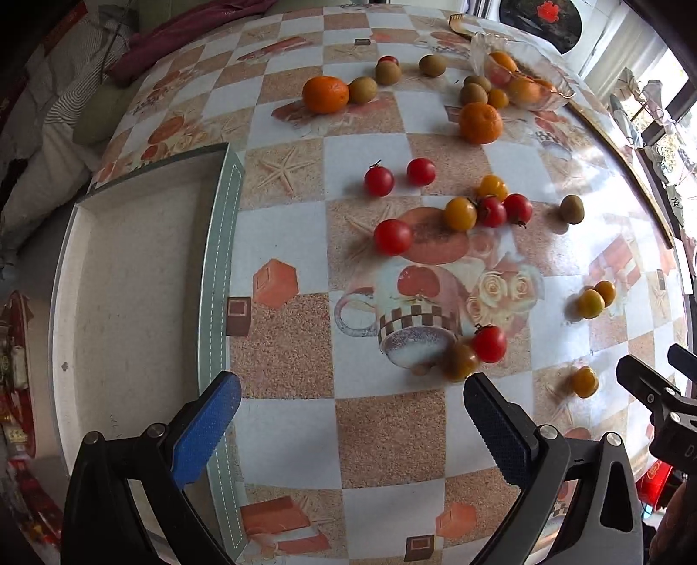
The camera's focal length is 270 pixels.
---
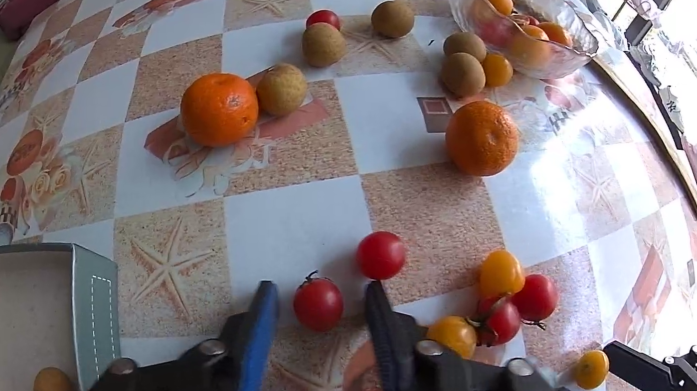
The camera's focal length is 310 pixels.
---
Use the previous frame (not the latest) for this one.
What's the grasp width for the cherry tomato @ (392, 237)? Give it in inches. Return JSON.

{"answer_in": 0.9}

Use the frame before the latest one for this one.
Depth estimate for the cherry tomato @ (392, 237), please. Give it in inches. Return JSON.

{"answer_in": 5.8}

